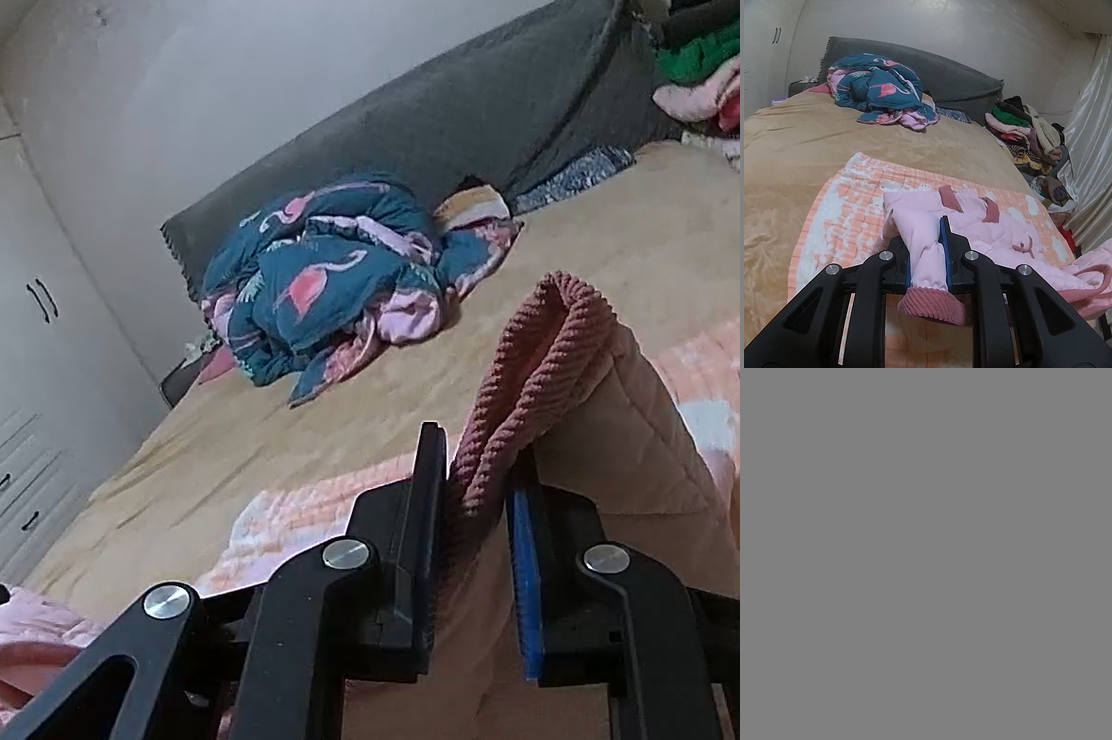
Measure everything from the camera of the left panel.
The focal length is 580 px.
[INFO] estimated depth of the surface at x=508, y=268: 1.38 metres
[INFO] the surface at x=295, y=219 depth from viewpoint: 1.64 metres
[INFO] the surface at x=149, y=400 ↔ the surface at x=350, y=668 distance: 3.30 metres
[INFO] the surface at x=149, y=400 camera range: 3.12 metres
[INFO] depth of the surface at x=447, y=116: 1.93 metres
